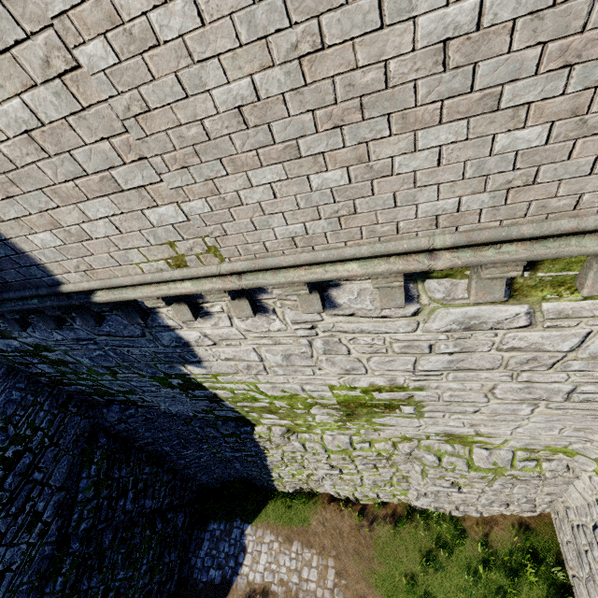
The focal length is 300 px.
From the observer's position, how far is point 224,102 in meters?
1.79

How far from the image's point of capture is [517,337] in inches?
159

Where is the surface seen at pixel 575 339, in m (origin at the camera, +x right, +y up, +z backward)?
(3.61, -0.53, -3.90)

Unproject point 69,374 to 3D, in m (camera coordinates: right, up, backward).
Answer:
(-6.40, -2.10, -8.34)

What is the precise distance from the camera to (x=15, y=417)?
8.70 meters

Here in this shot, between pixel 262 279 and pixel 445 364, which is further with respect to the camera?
pixel 445 364

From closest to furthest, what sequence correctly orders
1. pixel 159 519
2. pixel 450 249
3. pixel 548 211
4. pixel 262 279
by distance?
pixel 548 211 → pixel 450 249 → pixel 262 279 → pixel 159 519

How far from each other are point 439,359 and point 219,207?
4122mm

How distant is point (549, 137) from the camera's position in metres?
1.69

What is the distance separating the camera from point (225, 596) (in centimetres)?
1166

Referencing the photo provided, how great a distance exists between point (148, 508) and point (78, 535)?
7.93 ft

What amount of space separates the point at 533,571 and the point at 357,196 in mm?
13760

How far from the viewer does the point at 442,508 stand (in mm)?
11086

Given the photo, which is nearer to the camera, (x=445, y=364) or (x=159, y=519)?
(x=445, y=364)

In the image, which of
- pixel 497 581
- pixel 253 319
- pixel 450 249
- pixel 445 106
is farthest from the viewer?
pixel 497 581

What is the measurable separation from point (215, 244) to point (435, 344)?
350cm

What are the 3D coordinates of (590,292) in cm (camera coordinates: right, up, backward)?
(289, 6, -296)

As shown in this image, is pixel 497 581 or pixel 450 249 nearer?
pixel 450 249

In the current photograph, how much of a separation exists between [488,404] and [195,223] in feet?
20.7

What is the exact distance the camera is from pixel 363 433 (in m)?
8.80

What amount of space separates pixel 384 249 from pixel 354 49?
1321 mm

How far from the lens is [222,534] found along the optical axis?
12984 millimetres

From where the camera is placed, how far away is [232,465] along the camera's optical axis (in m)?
12.7
